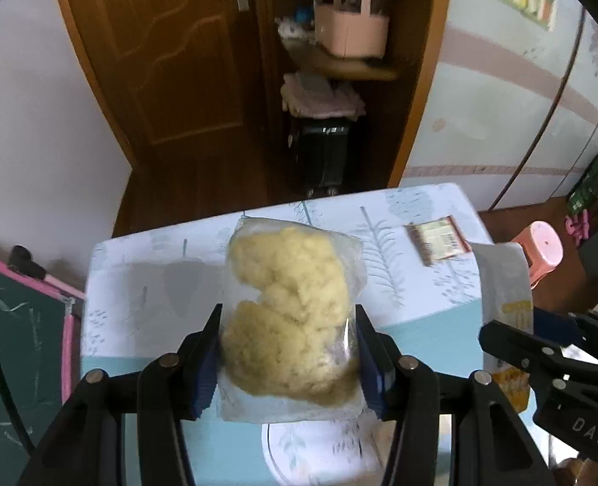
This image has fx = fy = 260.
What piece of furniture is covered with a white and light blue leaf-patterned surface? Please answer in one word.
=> Table
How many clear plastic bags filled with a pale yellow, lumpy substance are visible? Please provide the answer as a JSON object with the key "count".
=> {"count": 1}
Of the spot at (x=313, y=447) and the spot at (x=137, y=297), which one is farther from the camera? Answer in JSON.
=> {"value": "spot at (x=137, y=297)"}
Can you tell how far the point at (x=303, y=392) is from the camera? Report lengths in cm. Answer in JSON.
=> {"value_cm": 8.6}
Based on this photo, what's the distance between the spot at (x=313, y=447) and the point at (x=106, y=156)? Report lengths in cm. Answer in JSON.
=> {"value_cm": 144.8}
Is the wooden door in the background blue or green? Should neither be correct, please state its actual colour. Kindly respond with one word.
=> Brown
what depth is the point at (x=245, y=312) at
Report lengths in cm. Answer in JSON.
=> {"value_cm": 9.3}
